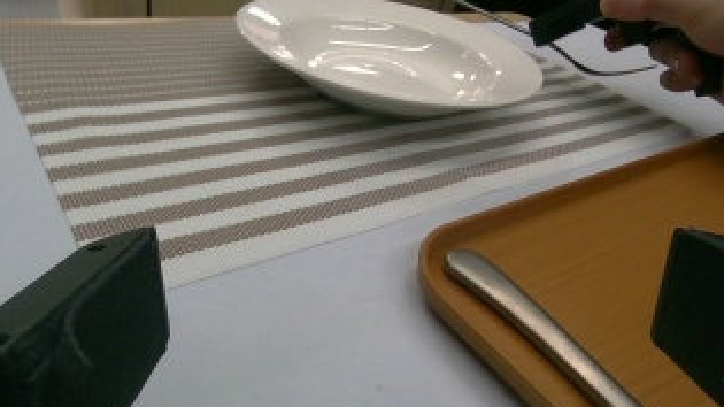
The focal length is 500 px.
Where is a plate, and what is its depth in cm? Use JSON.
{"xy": [398, 58], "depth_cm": 40.2}
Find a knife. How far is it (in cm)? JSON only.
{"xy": [472, 270], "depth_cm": 20.1}
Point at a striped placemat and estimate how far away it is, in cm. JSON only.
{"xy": [191, 141], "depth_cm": 26.2}
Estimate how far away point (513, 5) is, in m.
1.463
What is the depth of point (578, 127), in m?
0.373
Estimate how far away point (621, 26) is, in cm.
39.4
